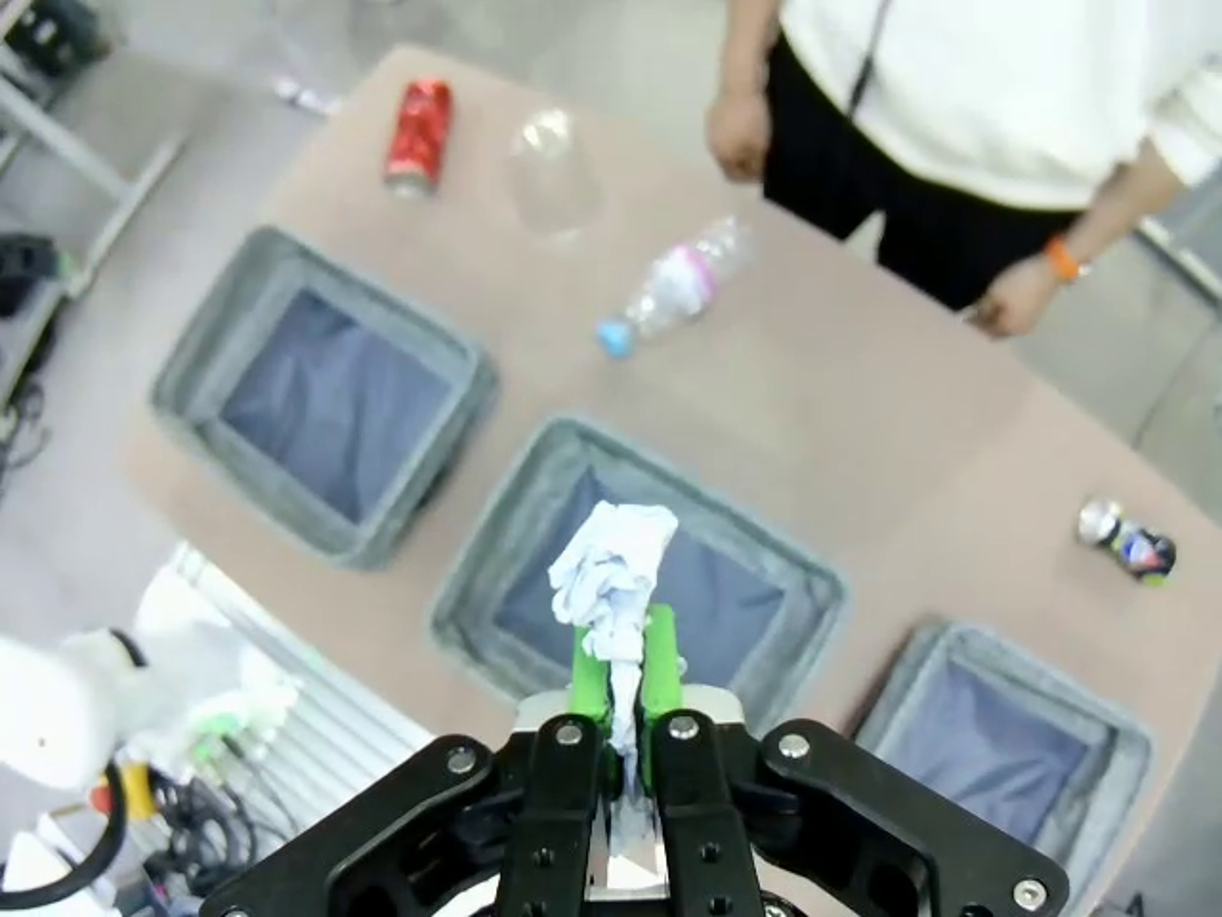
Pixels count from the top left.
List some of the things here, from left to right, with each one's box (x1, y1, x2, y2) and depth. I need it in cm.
1. gray fabric bin: [151, 227, 495, 567]; 63.7 cm
2. red soda can: [384, 80, 453, 195]; 63.5 cm
3. gray fabric bin: [432, 418, 848, 730]; 58.7 cm
4. clear plastic cup: [508, 109, 603, 237]; 63.6 cm
5. clear plastic bottle: [598, 216, 750, 359]; 59.0 cm
6. gray fabric bin: [857, 623, 1153, 900]; 56.2 cm
7. orange wristband: [1044, 235, 1086, 283]; 58.3 cm

